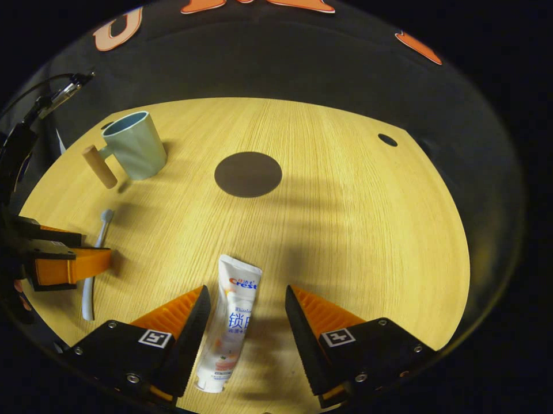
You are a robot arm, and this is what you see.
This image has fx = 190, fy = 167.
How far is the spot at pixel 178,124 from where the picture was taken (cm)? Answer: About 32cm.
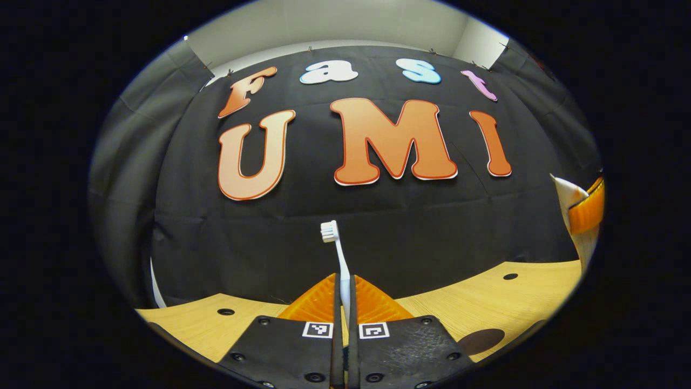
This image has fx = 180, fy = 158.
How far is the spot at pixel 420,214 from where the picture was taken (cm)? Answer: About 47cm.
